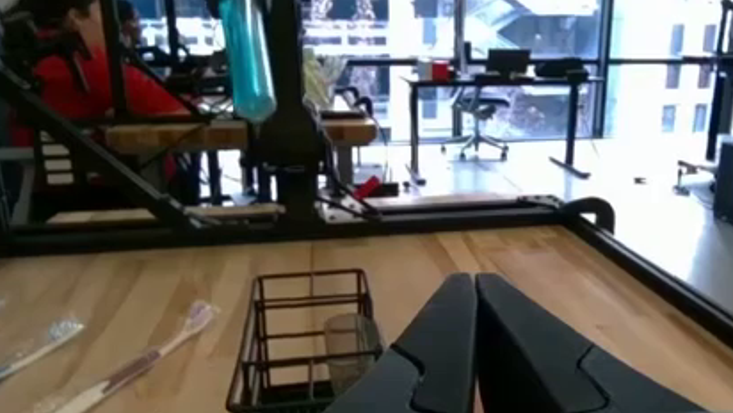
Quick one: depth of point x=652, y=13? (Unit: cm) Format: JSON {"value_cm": 444.8}
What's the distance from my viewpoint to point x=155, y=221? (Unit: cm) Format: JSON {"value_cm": 76.7}
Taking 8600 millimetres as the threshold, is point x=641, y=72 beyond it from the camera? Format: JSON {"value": false}
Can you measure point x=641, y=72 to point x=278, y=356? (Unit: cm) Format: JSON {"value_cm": 478.9}
